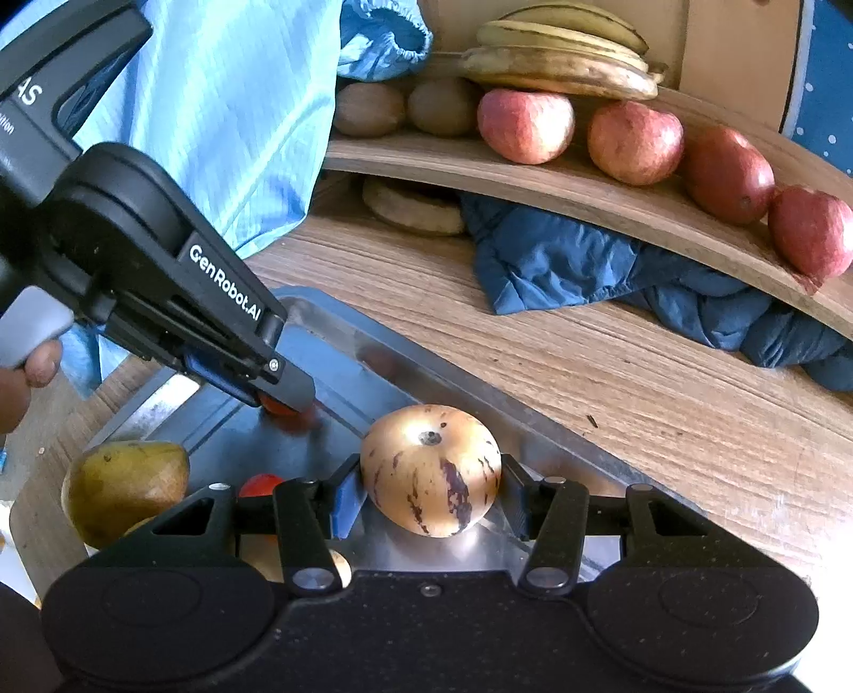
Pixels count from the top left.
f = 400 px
Query: Looking at the pale yellow round fruit near (431, 462), how wide is it?
Options: 5.1 inches | 1.8 inches | 8.7 inches | 3.0 inches
Result: 1.8 inches
Query: Which has more distance from the camera: the green-yellow fruit near (120, 484) or the metal tray near (368, 371)?
Options: the green-yellow fruit | the metal tray
Result: the metal tray
